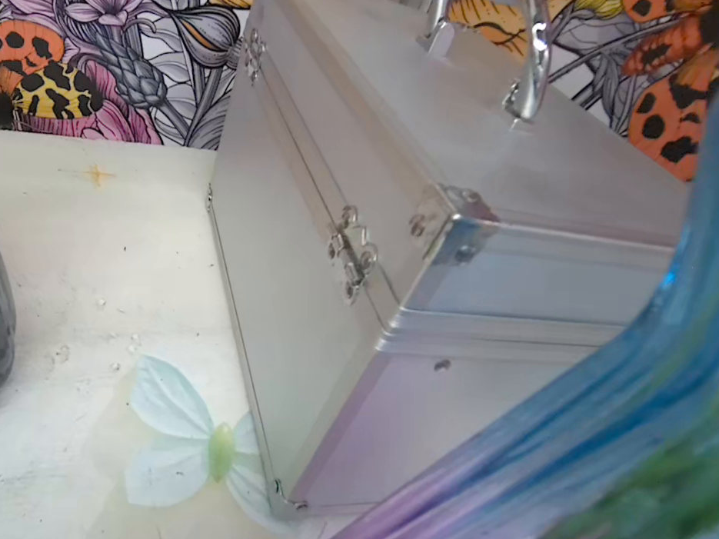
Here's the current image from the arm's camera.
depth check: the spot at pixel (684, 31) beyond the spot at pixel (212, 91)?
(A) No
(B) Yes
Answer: (A) No
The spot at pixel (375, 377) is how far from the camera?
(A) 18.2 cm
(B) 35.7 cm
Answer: (A) 18.2 cm
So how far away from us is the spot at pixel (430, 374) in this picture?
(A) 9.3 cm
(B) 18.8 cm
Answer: (B) 18.8 cm
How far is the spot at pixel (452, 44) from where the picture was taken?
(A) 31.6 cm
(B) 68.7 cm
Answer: (A) 31.6 cm
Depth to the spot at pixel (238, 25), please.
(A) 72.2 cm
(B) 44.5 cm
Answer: (B) 44.5 cm
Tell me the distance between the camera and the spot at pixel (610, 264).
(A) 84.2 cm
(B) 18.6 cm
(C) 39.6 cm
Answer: (B) 18.6 cm
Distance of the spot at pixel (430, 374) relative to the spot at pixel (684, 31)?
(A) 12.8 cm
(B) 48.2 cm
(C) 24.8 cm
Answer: (C) 24.8 cm
